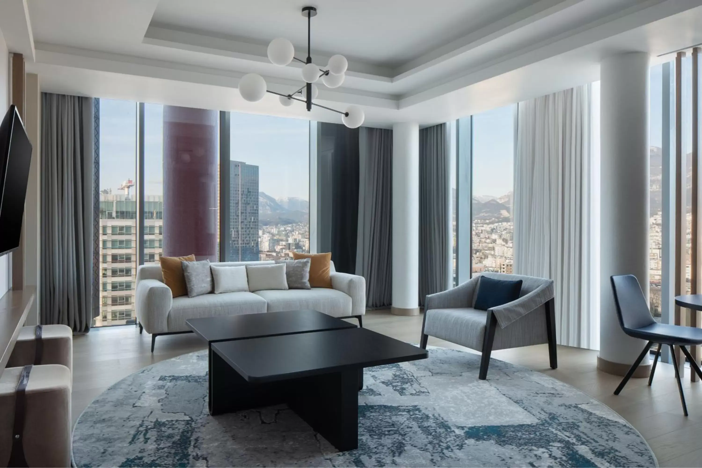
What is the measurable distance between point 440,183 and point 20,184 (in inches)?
185

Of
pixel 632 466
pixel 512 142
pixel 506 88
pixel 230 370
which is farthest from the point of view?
pixel 512 142

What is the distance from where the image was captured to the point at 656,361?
350 cm

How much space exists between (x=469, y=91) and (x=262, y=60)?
1.97 metres

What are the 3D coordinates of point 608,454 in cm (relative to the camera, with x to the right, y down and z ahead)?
(126, 108, 246)

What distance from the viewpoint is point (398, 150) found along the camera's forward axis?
6.36 metres

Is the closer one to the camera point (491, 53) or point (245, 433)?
point (245, 433)

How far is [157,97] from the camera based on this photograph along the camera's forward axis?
16.8 feet

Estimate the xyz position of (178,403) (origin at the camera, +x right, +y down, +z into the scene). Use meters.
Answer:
(-1.07, 1.05, 3.12)

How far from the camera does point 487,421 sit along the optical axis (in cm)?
289

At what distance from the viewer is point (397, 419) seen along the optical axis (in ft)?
9.51

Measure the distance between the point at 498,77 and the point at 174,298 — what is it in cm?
354

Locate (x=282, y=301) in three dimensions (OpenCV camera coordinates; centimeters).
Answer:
(-67, 65, 492)

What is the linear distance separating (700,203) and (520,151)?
1.81 meters

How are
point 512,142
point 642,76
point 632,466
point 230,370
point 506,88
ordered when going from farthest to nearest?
point 512,142 → point 506,88 → point 642,76 → point 230,370 → point 632,466

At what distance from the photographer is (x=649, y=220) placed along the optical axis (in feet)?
12.9

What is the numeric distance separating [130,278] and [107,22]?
9.59 feet

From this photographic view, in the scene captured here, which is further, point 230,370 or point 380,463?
point 230,370

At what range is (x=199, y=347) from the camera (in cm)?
454

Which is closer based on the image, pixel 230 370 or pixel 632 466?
pixel 632 466

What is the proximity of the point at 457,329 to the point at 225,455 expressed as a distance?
2102mm

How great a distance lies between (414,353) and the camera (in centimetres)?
262

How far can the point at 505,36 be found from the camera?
392 centimetres
